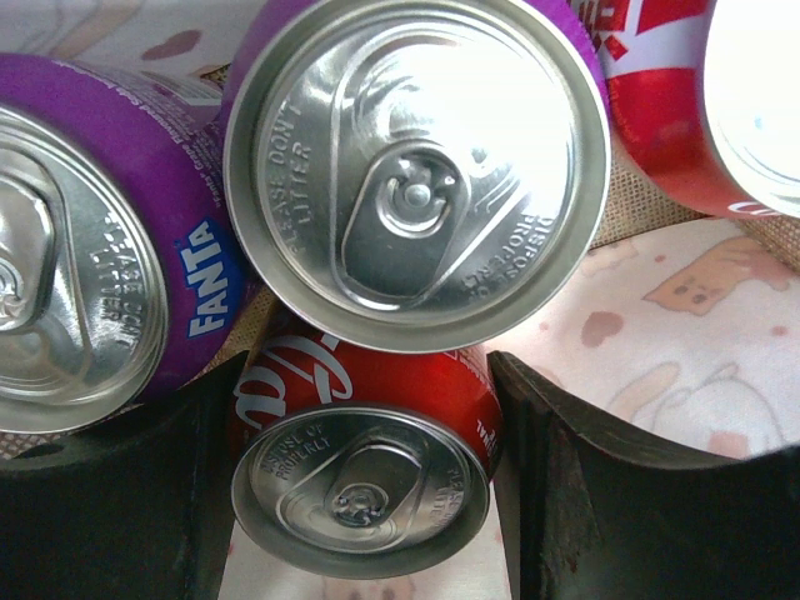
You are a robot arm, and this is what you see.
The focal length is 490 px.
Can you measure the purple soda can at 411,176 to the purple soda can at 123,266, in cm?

4.7 centimeters

